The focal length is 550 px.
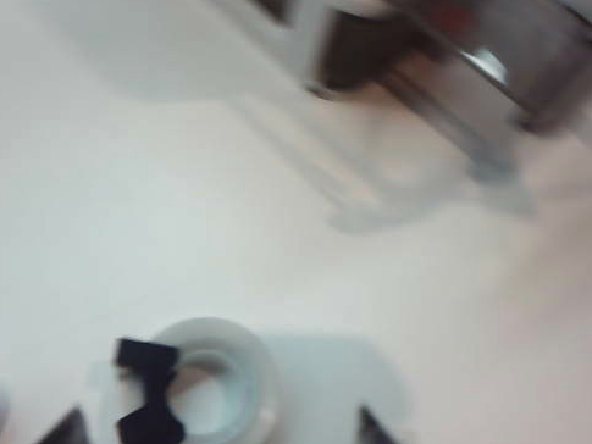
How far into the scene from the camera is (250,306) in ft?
0.68

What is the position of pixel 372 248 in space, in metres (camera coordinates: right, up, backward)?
(0.031, -0.011, -0.228)

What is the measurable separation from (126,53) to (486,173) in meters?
0.18

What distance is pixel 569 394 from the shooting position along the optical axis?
8.18 inches

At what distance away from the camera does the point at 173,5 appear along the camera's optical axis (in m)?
0.28

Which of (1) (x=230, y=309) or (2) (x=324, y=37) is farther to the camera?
(2) (x=324, y=37)

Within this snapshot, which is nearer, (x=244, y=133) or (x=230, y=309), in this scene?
(x=230, y=309)

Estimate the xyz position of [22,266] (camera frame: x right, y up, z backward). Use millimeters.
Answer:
(-99, -16, -199)

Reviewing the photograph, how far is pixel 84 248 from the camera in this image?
0.21 m

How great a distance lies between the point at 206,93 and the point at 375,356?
5.53 inches

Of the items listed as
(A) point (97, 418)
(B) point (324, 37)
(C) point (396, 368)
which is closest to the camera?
(A) point (97, 418)

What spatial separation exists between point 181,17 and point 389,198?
14.2cm

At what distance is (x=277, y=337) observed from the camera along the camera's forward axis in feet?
0.66

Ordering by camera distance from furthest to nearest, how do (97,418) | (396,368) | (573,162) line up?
(573,162) → (396,368) → (97,418)

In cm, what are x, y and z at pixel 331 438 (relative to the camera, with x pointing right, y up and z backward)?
(1.2, -7.2, -18.6)

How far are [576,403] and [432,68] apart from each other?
0.17 m

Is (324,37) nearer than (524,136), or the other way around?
(324,37)

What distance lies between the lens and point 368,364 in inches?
7.95

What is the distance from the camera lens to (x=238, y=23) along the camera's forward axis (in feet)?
0.94

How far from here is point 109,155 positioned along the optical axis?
23.0 cm

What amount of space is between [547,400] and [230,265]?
0.411 feet

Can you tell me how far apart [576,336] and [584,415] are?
0.03m

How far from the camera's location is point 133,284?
0.20m
